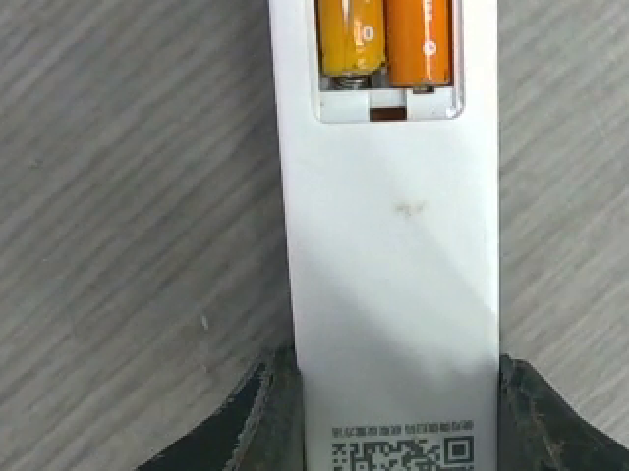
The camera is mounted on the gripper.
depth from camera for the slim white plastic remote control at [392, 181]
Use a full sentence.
The range from the camera to the slim white plastic remote control at [392, 181] is 0.124m.
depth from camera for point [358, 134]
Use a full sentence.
The range from the camera to point [358, 134] is 0.123m.
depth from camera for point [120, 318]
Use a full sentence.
The range from the camera to point [120, 318] is 0.151m.
